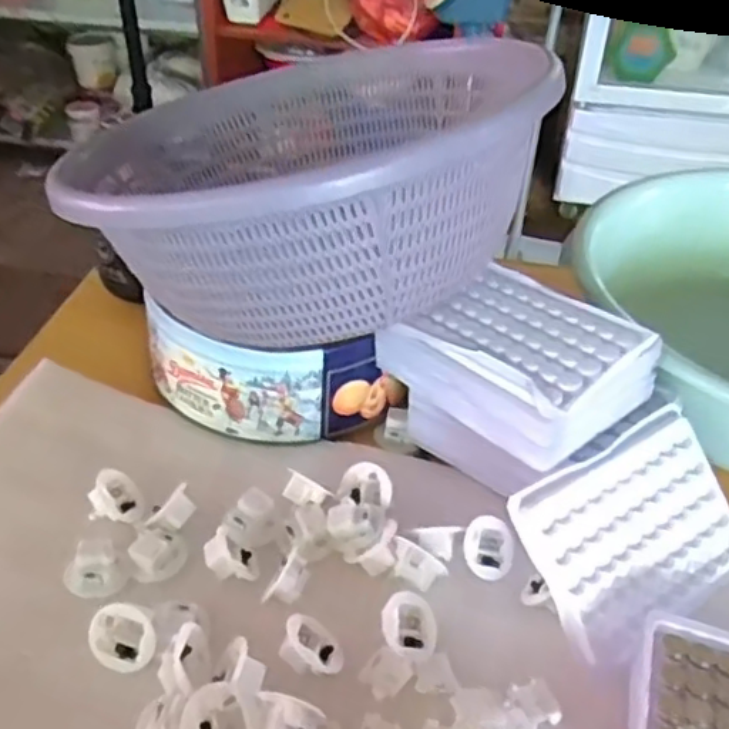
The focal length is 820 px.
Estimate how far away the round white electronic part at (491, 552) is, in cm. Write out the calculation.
Edge pixels: (488, 515), (488, 580)
Physical size ~ 3.5 cm
Size in pixels = 580 - 515 = 65 px
Depth = focal length * physical size / size in pixels = 820 * 3.5 / 65 = 44.2 cm
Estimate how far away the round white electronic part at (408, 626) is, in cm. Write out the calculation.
Edge pixels: (409, 590), (409, 659)
Physical size ~ 3.3 cm
Size in pixels = 659 - 590 = 69 px
Depth = focal length * physical size / size in pixels = 820 * 3.3 / 69 = 39.2 cm
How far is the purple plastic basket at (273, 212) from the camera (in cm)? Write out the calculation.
Edge pixels: (48, 203), (564, 75)
Physical size ~ 31.7 cm
Size in pixels = sqrt((564 - 48)**2 + (203 - 75)**2) = 532 px
Depth = focal length * physical size / size in pixels = 820 * 31.7 / 532 = 48.9 cm
